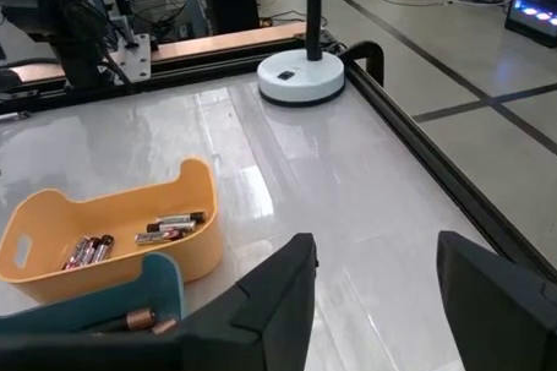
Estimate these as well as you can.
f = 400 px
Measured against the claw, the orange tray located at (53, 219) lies left.
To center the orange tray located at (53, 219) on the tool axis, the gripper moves 0.26 m left and 0.09 m down.
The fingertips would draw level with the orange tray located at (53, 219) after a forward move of 0.21 m.
